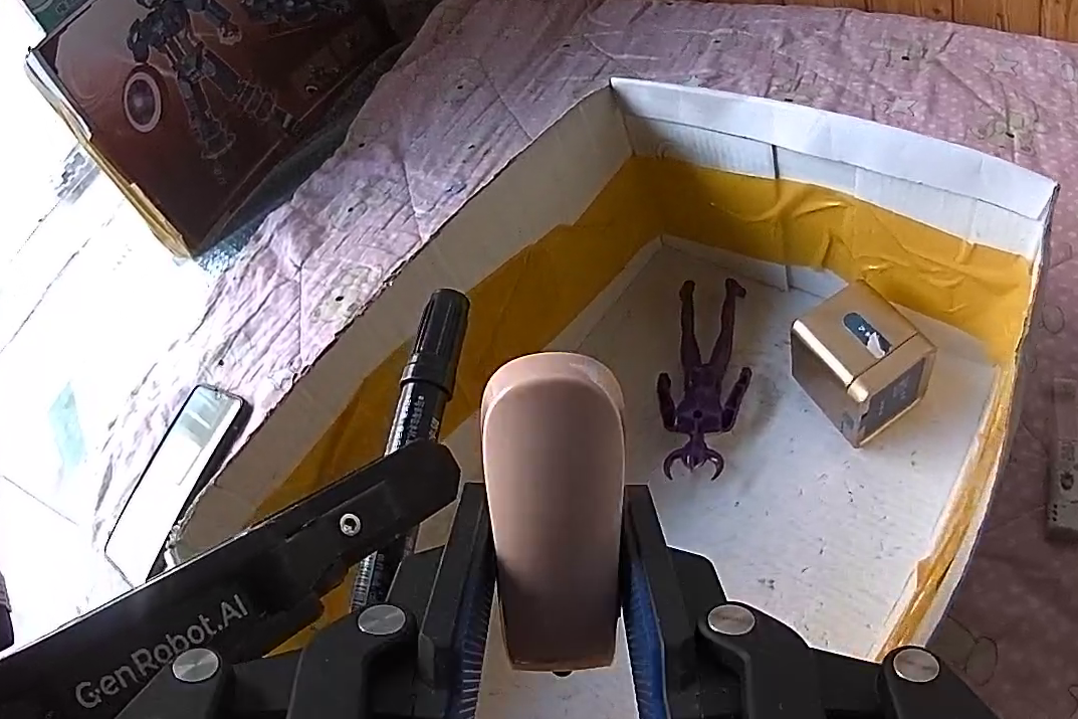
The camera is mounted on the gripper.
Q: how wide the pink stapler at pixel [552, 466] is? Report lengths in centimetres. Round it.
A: 2 centimetres
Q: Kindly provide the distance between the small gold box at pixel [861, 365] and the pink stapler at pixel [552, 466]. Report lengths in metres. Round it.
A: 0.19 metres
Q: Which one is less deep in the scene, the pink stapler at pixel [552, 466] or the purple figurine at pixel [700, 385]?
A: the pink stapler
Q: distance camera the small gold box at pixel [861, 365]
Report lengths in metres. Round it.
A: 0.24 metres
